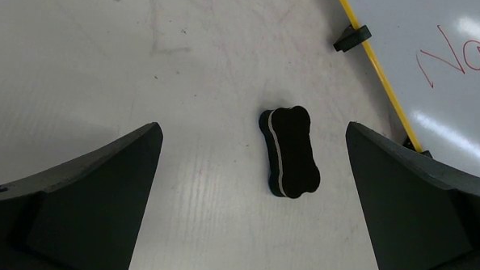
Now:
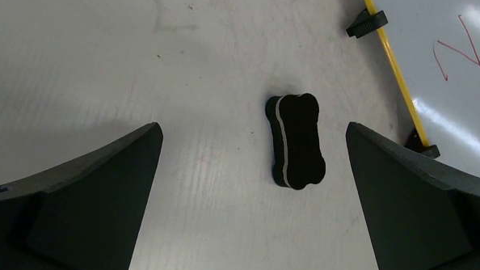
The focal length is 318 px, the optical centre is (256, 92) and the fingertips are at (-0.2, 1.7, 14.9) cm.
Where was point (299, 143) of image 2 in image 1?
[293, 153]
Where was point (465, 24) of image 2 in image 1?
[444, 33]
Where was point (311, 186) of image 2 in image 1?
[307, 195]
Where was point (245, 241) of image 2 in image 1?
[245, 251]
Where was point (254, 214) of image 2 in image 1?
[253, 224]
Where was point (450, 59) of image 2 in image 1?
[434, 67]
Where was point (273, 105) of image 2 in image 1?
[266, 118]
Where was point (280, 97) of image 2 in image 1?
[272, 110]
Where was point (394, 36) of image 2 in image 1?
[379, 48]
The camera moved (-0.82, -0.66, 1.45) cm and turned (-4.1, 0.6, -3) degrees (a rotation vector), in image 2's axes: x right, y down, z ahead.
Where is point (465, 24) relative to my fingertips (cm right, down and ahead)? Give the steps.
Same point in image 1: (444, 33)
Lens distortion: small
With the camera's turn undone = (444, 33) rotated by (4.1, -0.6, 3) degrees = (446, 20)
Disparity in x = 446 − 465 = -19 px
Pixels from centre = 446 − 256 = 190 px
Depth = (focal length × move right − pixels from centre × move ahead) ÷ disparity = (318 × (-0.82) − 190 × 1.45) ÷ (-19) = (-260.76 − 275.5) ÷ (-19) = -536.26 ÷ (-19) = 28.2 cm
Right of the camera ≈ 18.7 cm
Down from the camera ≈ -6.1 cm
From the fingertips = (right, down, depth) − fingertips = (18.7, -6.1, 28.2) − (-0.2, 1.7, 14.9) = (18.9, -7.8, 13.3) cm
Between the fingers? no
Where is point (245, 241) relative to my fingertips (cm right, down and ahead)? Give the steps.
Same point in image 1: (245, 251)
Lens distortion: small
With the camera's turn undone = (245, 251) rotated by (4.1, -0.6, 3) degrees = (235, 223)
Disparity in y = 223 − 241 = -18 px
Pixels from centre = 223 − 92 = 131 px
Depth = (focal length × move down − pixels from centre × move ahead) ÷ disparity = (318 × (-0.66) − 131 × 1.45) ÷ (-18) = (-209.88 − 189.95) ÷ (-18) = -399.83 ÷ (-18) = 22.2 cm
Right of the camera = (x − centre x) × depth ÷ focal length = (245 − 256) × 22.2 ÷ 318 = -0.8 cm
Down from the camera = (y − centre y) × depth ÷ focal length = (241 − 92) × 22.2 ÷ 318 = 10.4 cm
From the fingertips = (right, down, depth) − fingertips = (-0.8, 10.4, 22.2) − (-0.2, 1.7, 14.9) = (-0.6, 8.7, 7.3) cm
Between the fingers? no
